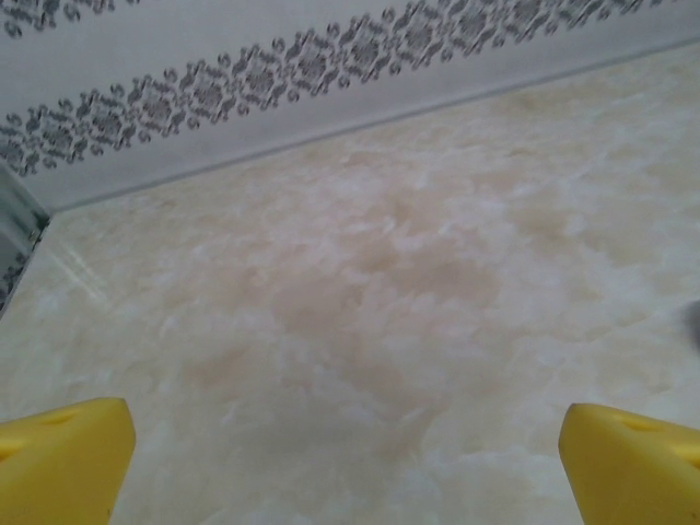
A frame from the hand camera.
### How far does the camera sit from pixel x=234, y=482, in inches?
Close to 9.9in.

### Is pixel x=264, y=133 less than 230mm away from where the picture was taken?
no

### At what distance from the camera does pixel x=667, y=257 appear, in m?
The camera is 0.294m from pixel x=667, y=257.

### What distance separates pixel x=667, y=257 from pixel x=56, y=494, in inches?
That's roughly 14.0in.

